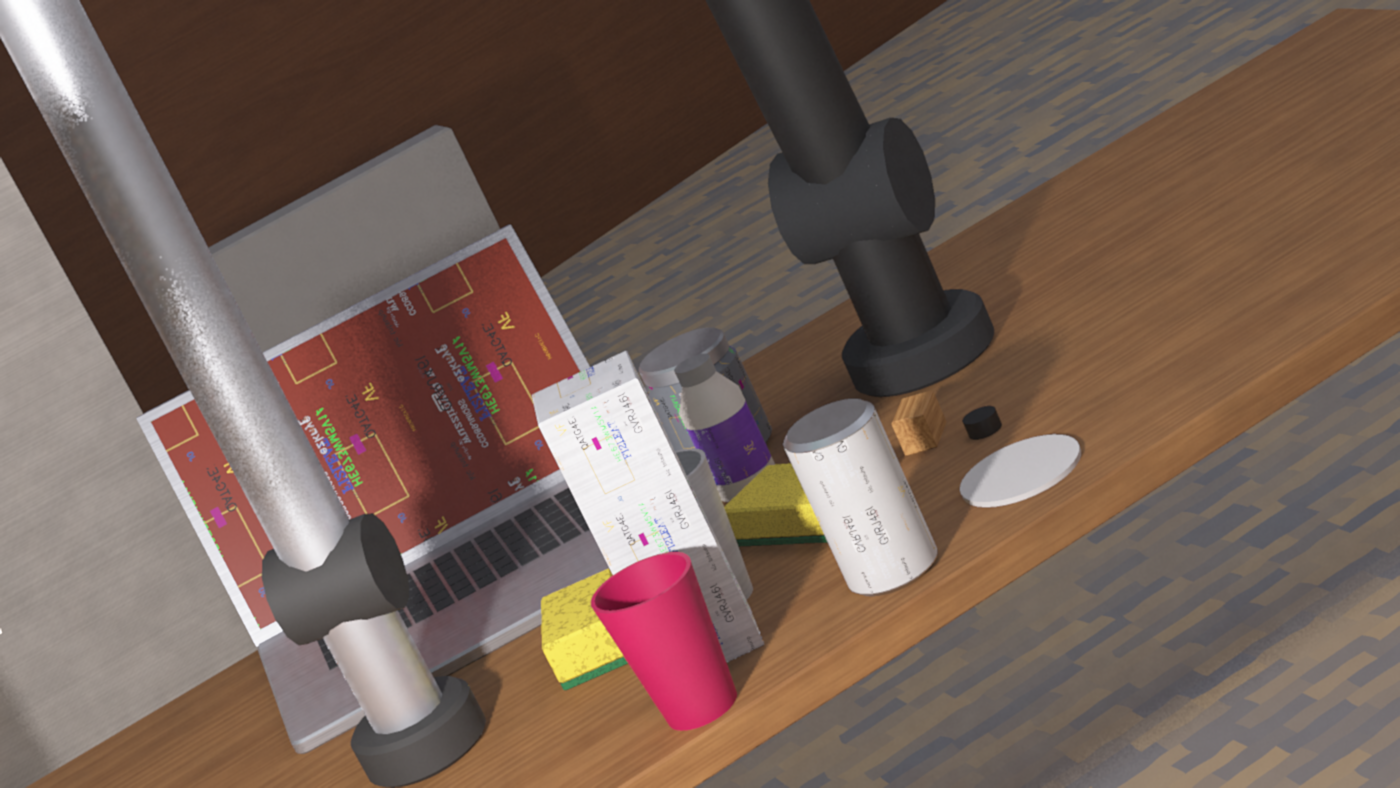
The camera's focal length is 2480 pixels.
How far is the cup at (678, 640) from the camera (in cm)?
163.5
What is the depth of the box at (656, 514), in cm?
162.3
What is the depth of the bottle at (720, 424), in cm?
194.5
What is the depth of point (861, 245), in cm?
196.6
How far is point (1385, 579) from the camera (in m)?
2.644
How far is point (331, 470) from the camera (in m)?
2.099
